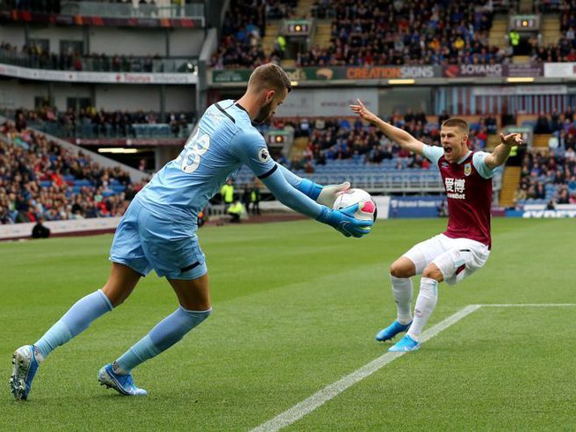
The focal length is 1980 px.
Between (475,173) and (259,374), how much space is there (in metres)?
4.13

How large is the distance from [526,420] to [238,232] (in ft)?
200

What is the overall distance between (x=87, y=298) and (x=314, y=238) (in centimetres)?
4938

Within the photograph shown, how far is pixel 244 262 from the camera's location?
43.6m

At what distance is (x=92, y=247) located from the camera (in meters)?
55.5

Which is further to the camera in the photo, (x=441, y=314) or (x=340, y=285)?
(x=340, y=285)

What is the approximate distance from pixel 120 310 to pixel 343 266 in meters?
15.5

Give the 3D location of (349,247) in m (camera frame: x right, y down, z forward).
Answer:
(1.66, 0.86, 53.50)

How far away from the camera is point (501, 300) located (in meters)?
27.7

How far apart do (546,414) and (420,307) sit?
6274 millimetres

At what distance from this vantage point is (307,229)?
3079 inches

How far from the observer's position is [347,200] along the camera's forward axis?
14.3m

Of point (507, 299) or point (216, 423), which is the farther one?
point (507, 299)

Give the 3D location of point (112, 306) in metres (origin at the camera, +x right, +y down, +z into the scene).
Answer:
(-1.25, 0.65, 14.14)

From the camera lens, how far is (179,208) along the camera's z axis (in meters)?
13.6

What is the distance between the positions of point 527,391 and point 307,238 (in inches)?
1985

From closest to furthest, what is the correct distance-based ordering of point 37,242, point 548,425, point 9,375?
1. point 548,425
2. point 9,375
3. point 37,242

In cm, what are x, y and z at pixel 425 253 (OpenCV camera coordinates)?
(135, 36, 1948)

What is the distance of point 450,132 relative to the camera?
19.3 meters

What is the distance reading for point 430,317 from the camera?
78.7ft

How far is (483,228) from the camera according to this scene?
19.7 m

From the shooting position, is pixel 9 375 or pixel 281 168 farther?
pixel 9 375

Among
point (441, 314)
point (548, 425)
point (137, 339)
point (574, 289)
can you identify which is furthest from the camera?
point (574, 289)
